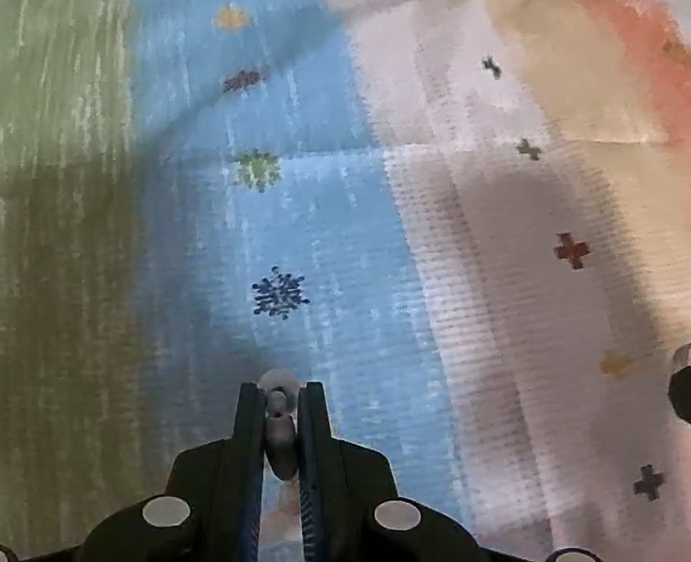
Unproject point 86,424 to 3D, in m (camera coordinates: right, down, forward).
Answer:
(-0.095, 0.054, 0.195)

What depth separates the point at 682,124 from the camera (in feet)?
1.080

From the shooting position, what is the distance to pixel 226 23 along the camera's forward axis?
0.295 m

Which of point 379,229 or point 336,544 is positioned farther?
point 379,229

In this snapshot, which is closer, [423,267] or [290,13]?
[423,267]

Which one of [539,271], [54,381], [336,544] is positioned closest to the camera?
[336,544]

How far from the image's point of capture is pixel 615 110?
317 mm

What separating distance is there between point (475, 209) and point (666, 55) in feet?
0.809

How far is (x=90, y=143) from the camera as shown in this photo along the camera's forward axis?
248mm

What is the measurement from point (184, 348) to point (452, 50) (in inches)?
8.62

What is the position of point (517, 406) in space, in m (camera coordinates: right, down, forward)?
(0.071, 0.051, 0.228)

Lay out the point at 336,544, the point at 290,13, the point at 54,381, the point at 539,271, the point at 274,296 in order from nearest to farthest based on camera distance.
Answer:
the point at 336,544 → the point at 54,381 → the point at 274,296 → the point at 539,271 → the point at 290,13

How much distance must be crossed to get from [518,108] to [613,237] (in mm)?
86

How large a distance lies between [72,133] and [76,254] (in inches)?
2.63

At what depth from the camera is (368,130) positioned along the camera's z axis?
0.274 metres

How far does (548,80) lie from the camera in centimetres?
31.5

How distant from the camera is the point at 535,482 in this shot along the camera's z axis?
0.216 m

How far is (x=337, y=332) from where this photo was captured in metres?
0.230

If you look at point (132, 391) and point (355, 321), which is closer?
point (132, 391)

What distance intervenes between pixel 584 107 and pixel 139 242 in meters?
0.257

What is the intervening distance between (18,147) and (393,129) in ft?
0.600

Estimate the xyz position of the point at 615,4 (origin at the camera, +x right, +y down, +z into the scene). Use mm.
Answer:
(216, -210, 381)

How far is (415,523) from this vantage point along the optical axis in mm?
79
